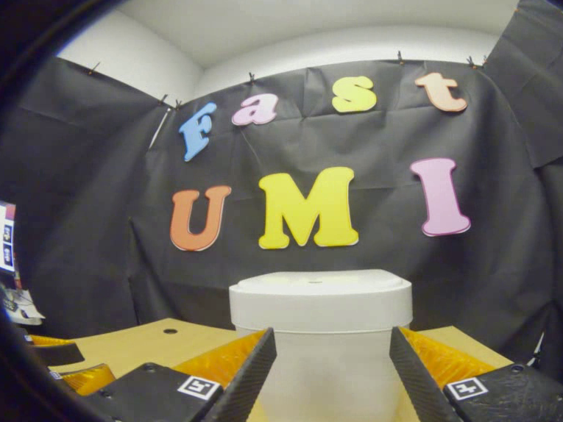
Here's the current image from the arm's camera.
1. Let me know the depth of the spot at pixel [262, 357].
Approximately 11.5 cm
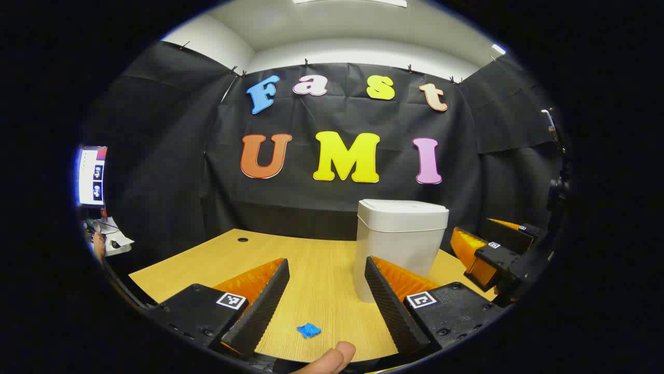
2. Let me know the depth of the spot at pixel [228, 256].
Approximately 46.1 cm
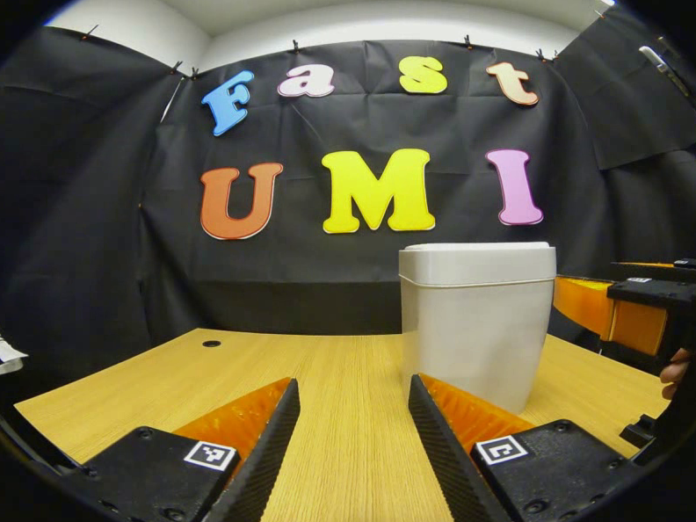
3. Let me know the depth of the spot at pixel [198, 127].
Approximately 84.7 cm
